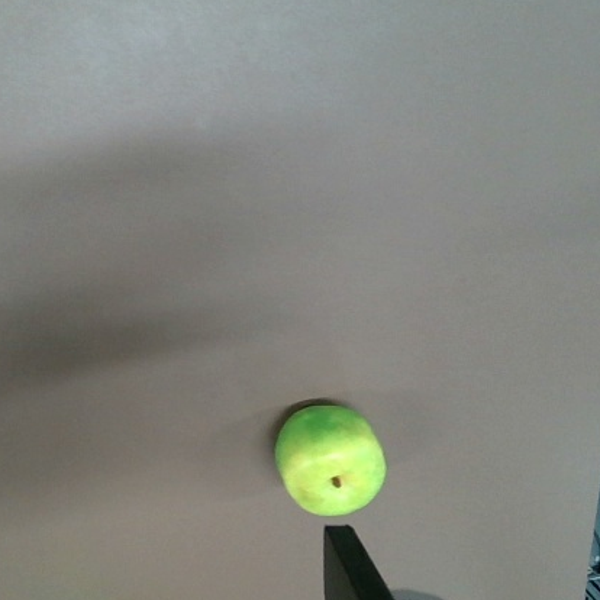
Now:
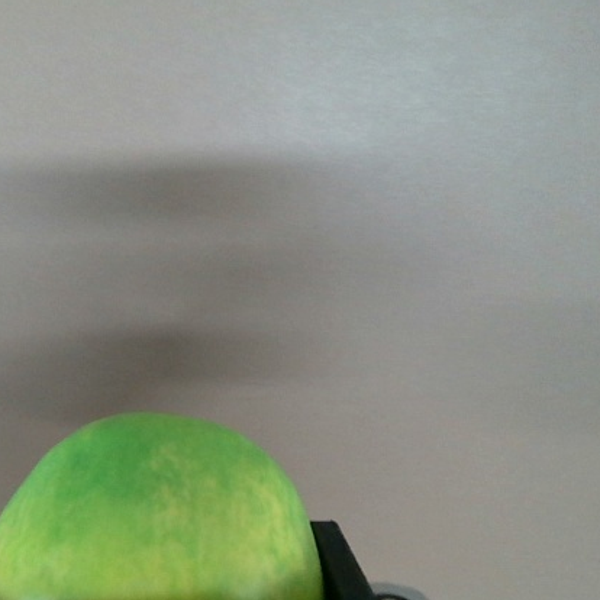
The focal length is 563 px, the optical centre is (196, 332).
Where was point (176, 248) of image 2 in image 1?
out of view
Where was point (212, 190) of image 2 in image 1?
out of view
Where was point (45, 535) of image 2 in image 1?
moved
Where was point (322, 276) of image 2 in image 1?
out of view
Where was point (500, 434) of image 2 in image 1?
[152, 238]
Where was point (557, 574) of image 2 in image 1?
[243, 351]
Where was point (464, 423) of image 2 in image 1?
[119, 236]
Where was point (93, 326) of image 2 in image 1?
out of view
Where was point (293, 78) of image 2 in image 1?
out of view
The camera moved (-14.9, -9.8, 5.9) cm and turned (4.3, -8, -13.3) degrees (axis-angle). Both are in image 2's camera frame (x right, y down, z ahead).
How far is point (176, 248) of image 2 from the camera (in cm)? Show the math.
In image 1: out of view, so can't triangulate
Depth ≈ 32.9 cm
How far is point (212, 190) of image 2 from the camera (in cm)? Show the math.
In image 1: out of view, so can't triangulate
Depth ≈ 31.6 cm
